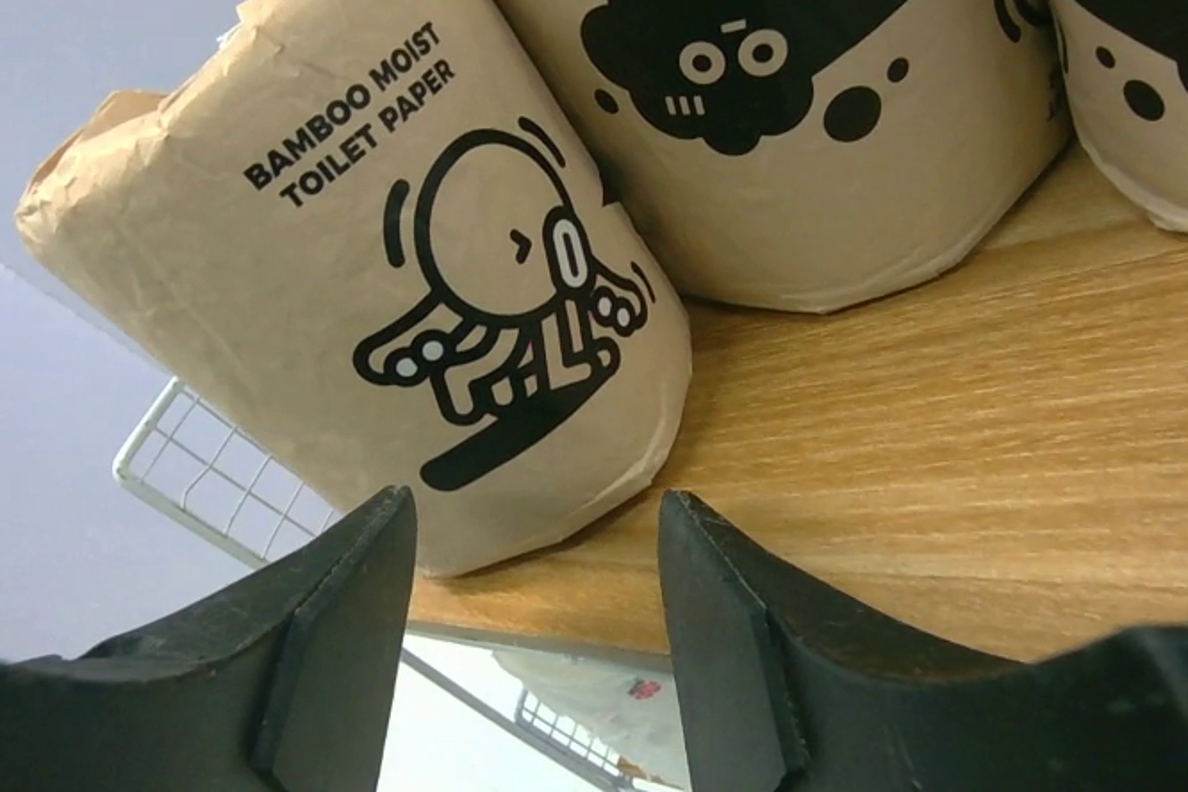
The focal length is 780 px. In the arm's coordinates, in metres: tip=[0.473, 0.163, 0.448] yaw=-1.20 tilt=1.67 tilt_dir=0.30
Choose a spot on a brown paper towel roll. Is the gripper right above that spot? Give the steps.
Brown paper towel roll: pixel (332, 222)
Spot straight below the gripper: (612, 571)
Gap right in the image: about 0.001 m
Gap up in the image: about 0.020 m
Image right, in the arm's axes = (cos(yaw), sin(yaw)) = (cos(-1.20), sin(-1.20)) = (0.362, -0.932)
Image up, in the arm's axes = (-sin(yaw), cos(yaw)) = (0.932, 0.362)
Move = gap right * image right + gap up * image up = 0.001 * (0.362, -0.932) + 0.020 * (0.932, 0.362) = (0.019, 0.006) m
Goal = tip + move = (0.473, 0.163) + (0.019, 0.006) = (0.492, 0.169) m
Length of the move = sqrt(0.019^2 + 0.006^2) = 0.01992 m
Lined up (within 0.02 m)? 0.01992 < 0.02, so yes
